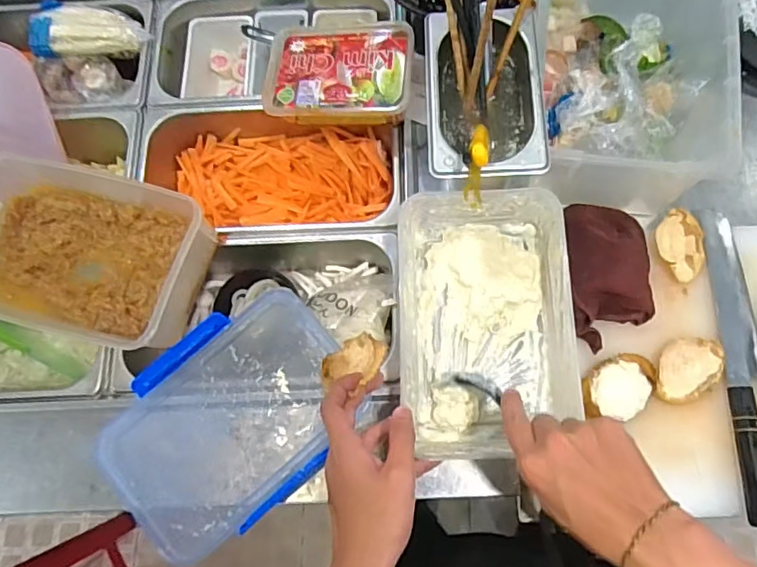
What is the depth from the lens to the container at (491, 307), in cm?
54.5
